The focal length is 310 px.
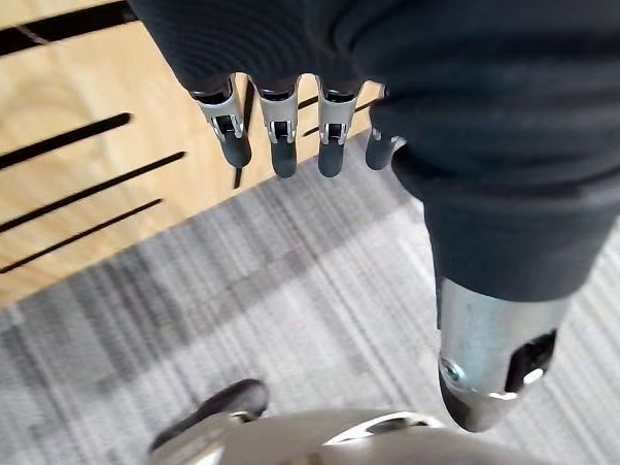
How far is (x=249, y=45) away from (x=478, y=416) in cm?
13.8

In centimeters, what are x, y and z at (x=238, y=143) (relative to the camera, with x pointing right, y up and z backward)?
(-3.7, 4.6, -16.4)

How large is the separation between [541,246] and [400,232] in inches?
26.97

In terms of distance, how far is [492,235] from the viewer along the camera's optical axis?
68mm

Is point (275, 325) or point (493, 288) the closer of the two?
point (493, 288)

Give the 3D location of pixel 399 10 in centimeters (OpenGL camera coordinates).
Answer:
(1.4, 3.5, -5.2)

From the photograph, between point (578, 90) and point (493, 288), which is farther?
point (493, 288)

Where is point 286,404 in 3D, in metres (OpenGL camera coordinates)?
(-0.044, -0.331, -0.585)

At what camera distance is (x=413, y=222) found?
0.743m

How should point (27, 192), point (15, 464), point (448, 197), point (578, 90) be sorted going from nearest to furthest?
point (578, 90)
point (448, 197)
point (27, 192)
point (15, 464)

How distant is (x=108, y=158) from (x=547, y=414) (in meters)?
0.924

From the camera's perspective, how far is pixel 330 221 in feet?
2.355

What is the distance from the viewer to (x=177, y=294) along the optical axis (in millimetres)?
617

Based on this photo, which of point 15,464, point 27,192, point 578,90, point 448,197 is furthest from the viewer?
point 15,464

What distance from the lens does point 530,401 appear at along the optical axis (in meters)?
0.639

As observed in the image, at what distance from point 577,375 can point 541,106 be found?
0.911 m

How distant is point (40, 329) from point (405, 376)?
701 mm

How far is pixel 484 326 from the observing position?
0.281 feet

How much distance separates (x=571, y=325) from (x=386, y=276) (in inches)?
17.54

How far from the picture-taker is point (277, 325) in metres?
0.622

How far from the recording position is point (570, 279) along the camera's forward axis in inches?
2.82

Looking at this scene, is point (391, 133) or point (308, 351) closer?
point (391, 133)

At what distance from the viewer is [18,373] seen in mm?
541
